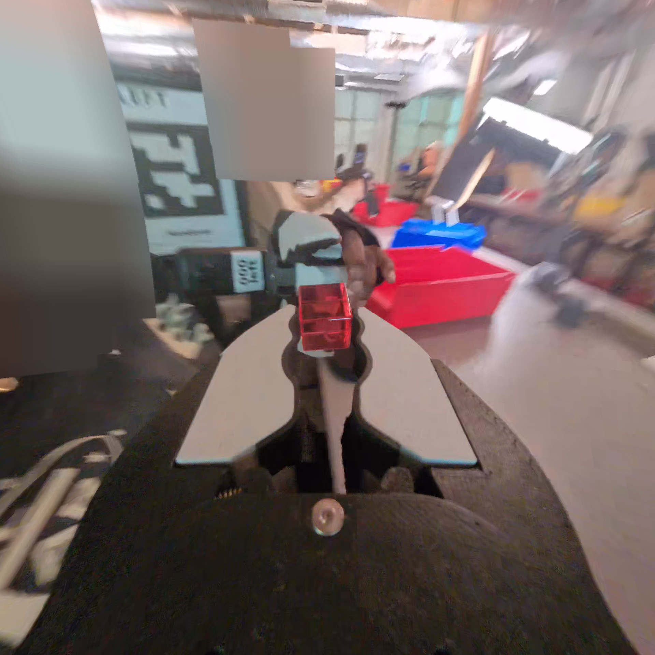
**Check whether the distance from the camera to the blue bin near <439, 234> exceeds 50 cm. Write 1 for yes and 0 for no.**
1

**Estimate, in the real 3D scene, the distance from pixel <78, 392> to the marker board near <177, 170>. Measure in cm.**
About 44.7 cm.

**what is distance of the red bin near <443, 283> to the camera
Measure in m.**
About 0.504 m.

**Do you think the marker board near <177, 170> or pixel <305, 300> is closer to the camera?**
Pixel <305, 300>.

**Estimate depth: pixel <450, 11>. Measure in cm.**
About 358.3 cm.

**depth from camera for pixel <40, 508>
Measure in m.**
About 0.172 m.

